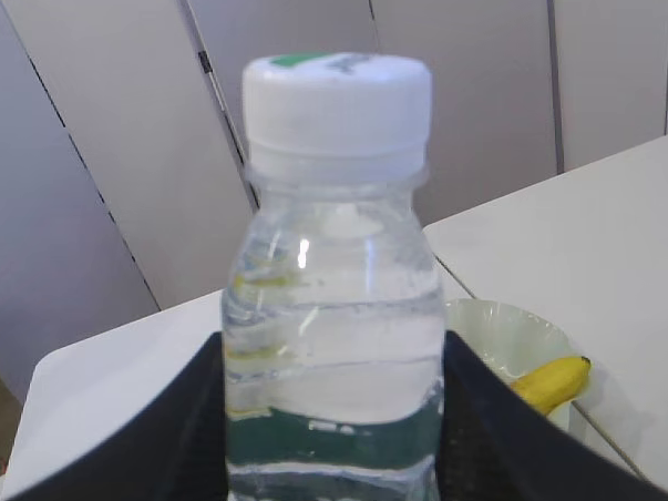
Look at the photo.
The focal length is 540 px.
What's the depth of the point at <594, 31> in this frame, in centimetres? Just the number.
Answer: 120.2
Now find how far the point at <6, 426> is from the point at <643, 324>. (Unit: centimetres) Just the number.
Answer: 240.2
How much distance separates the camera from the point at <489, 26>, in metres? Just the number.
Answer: 1.308
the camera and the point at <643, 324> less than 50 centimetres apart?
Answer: Nope
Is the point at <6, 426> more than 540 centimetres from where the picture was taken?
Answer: Nope
